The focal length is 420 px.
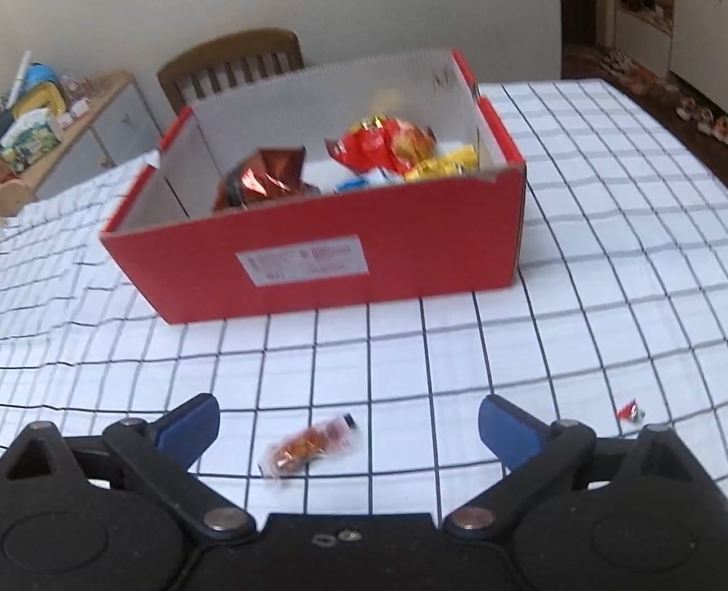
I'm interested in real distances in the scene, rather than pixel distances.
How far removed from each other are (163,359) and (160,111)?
1.10 meters

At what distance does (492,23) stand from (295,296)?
1112mm

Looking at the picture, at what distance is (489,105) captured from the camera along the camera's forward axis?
0.26 meters

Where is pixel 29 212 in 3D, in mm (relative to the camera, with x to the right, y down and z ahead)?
(-606, -155, 571)

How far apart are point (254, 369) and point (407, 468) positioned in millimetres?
128

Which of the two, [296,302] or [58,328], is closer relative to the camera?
[296,302]

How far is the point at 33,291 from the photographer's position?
1.366 ft

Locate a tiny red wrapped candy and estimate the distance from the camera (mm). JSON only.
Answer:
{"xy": [630, 411], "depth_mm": 210}

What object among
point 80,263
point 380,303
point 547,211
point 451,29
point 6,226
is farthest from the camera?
point 451,29

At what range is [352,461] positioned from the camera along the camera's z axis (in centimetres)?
23.2

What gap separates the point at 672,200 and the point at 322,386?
0.35m

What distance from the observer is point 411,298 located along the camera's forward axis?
0.30m

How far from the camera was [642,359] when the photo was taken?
23.0 centimetres

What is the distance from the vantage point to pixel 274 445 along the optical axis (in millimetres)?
246

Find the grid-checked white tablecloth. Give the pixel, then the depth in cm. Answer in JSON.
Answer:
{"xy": [614, 278], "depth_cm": 27.4}

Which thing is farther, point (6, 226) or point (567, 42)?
point (567, 42)

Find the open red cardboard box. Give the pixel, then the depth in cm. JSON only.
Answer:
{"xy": [321, 255], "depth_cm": 25.8}

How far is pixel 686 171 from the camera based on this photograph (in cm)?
33.2

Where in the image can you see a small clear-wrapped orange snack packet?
[313, 443]

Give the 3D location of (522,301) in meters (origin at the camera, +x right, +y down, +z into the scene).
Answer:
(0.111, 0.004, 0.279)

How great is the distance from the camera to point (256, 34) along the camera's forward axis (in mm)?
895
